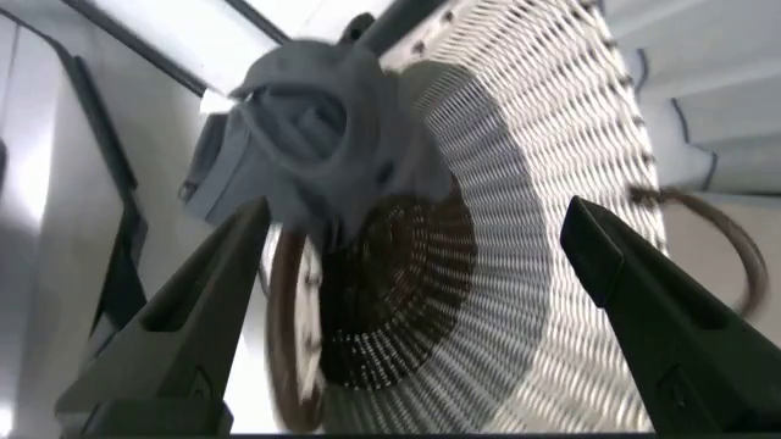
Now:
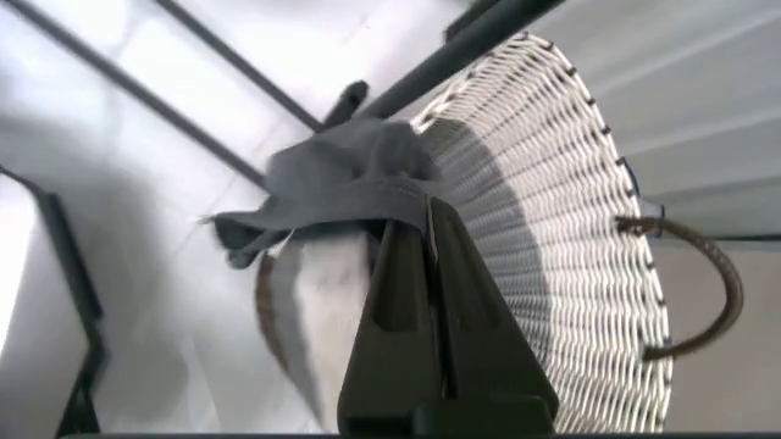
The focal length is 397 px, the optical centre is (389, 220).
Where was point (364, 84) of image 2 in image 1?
[369, 17]
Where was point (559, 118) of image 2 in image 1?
[572, 65]
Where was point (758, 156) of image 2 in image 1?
out of view
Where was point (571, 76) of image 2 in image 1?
[588, 10]
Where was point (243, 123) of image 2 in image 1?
[234, 64]
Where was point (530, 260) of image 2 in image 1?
[533, 224]
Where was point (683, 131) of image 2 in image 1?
[752, 66]
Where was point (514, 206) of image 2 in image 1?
[519, 164]
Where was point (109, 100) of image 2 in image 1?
[88, 41]
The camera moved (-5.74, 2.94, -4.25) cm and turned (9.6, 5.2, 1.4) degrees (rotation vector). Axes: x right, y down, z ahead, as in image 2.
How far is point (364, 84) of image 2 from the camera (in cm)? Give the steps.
Match in image 1: (369, 17)
Lens distortion: small
Without the rotation = (369, 17) rotated by (-9.6, -5.2, -1.4) degrees = (331, 95)
Shift in x = 331 - 364 = -33 px
Pixels from centre = 331 - 389 = -58 px
Depth = (focal length * move right - pixels from centre * move ahead) / shift = (397 * (-5.74) - (-58) * (-4.25)) / (-33) = (-2278.78 - 246.5) / (-33) = -2525.28 / (-33) = 76.5 cm
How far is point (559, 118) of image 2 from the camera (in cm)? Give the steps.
Match in image 1: (572, 65)
Lens distortion: small
Without the rotation = (572, 65) rotated by (-9.6, -5.2, -1.4) degrees = (520, 138)
Shift in x = 520 - 559 = -39 px
Pixels from centre = 520 - 389 = 131 px
Depth = (focal length * move right - pixels from centre * move ahead) / shift = (397 * (-5.74) - 131 * (-4.25)) / (-39) = (-2278.78 - (-556.75)) / (-39) = -1722.03 / (-39) = 44.2 cm
